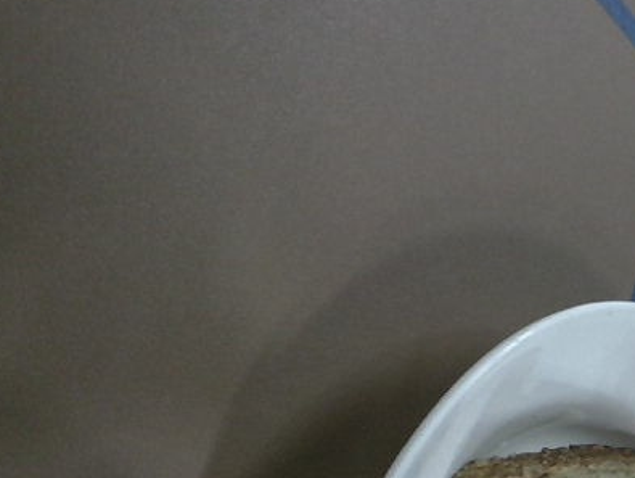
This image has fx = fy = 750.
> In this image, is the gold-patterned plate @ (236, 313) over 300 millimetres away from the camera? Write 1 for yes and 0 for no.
not in frame
